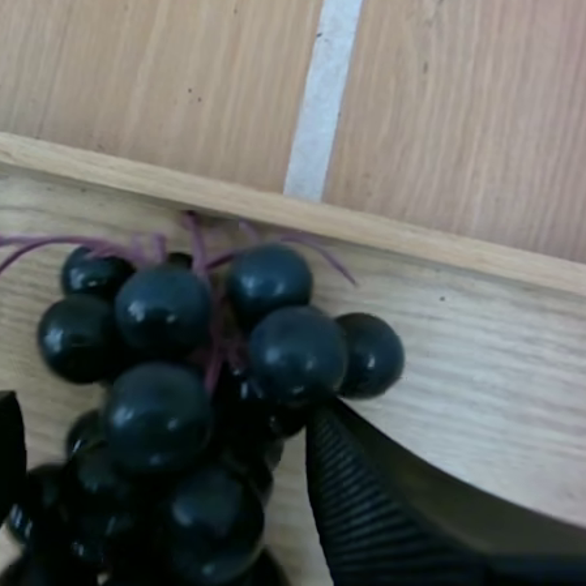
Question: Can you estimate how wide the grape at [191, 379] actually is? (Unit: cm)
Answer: I'd estimate 1.9 centimeters.

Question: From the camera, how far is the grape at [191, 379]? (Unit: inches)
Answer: About 3.7 inches from the camera.

